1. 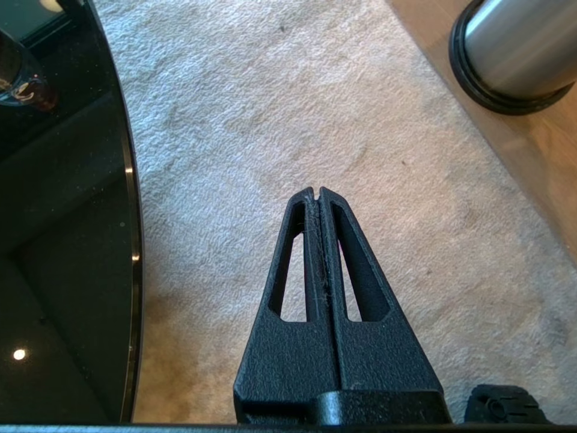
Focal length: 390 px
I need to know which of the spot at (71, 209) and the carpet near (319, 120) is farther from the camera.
The carpet near (319, 120)
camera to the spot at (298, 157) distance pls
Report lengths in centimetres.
Roughly 67.3 cm
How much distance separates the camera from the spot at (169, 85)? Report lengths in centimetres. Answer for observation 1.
Roughly 67.9 cm
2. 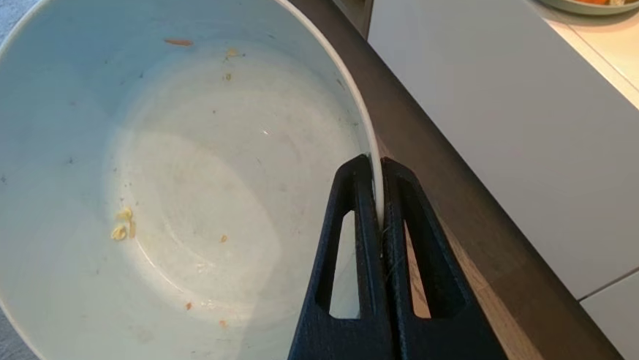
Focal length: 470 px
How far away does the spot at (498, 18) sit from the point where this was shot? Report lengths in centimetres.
Roughly 57.9 cm
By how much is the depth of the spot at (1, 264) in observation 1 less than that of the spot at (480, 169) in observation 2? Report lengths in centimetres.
53.3 cm
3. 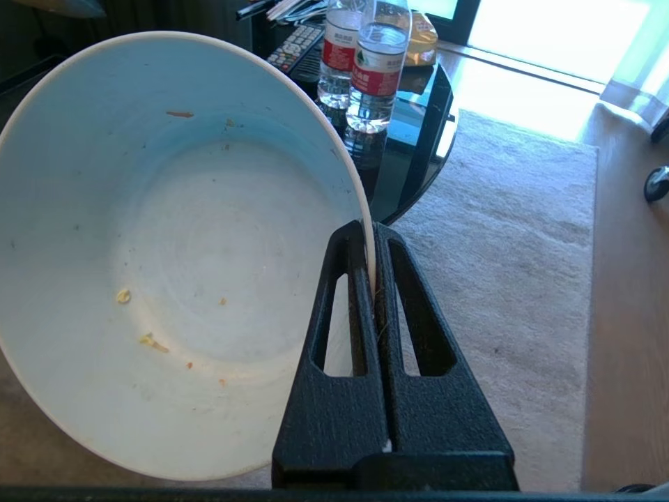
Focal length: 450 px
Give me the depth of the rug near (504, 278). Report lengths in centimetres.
Roughly 106.6 cm
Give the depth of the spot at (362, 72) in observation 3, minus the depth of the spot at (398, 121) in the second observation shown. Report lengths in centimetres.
-37.5 cm
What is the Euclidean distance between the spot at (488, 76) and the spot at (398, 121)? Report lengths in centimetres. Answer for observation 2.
Roughly 31.9 cm
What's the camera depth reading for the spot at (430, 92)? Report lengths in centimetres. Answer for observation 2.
Roughly 78.9 cm
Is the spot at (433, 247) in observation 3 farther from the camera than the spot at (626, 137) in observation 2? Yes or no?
Yes
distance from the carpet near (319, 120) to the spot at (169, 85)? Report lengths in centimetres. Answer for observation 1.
Roughly 26.7 cm
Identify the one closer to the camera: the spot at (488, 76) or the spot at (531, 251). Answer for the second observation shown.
The spot at (488, 76)
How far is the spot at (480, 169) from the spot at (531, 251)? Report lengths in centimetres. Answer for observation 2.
Roughly 19.8 cm
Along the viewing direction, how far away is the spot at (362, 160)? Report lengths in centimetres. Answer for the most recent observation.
Roughly 60.4 cm
